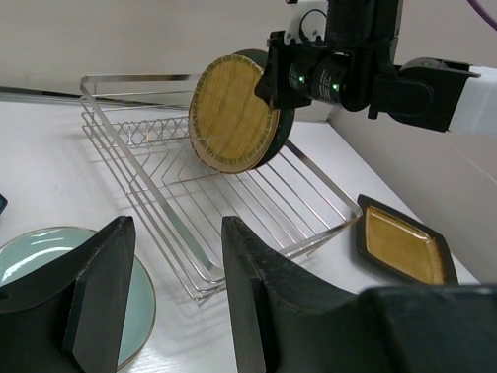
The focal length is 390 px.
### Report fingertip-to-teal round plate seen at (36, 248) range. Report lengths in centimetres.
38.2 cm

